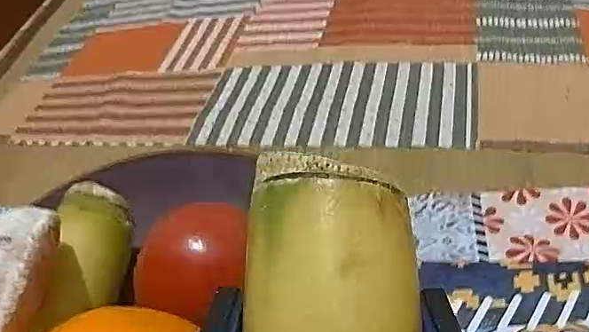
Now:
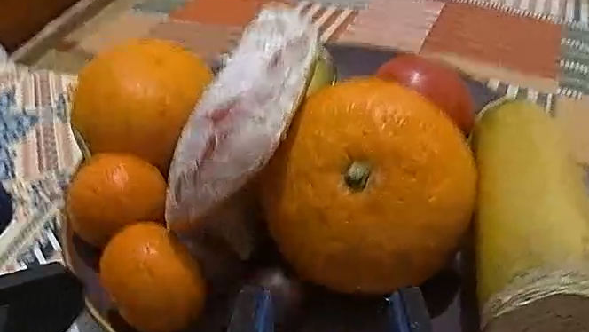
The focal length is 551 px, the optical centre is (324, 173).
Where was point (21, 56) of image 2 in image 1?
out of view
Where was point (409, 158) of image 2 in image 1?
out of view
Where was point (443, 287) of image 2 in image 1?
out of view
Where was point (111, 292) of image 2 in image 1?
out of view
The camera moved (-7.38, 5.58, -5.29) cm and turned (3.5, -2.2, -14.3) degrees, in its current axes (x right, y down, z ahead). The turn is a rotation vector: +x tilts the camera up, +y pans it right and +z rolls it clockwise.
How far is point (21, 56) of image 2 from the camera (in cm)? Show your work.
Match in image 1: out of view, so can't triangulate
Depth by eye ≈ 73.8 cm
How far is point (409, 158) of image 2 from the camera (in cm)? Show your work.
Match in image 1: out of view, so can't triangulate
Depth by eye ≈ 14.8 cm
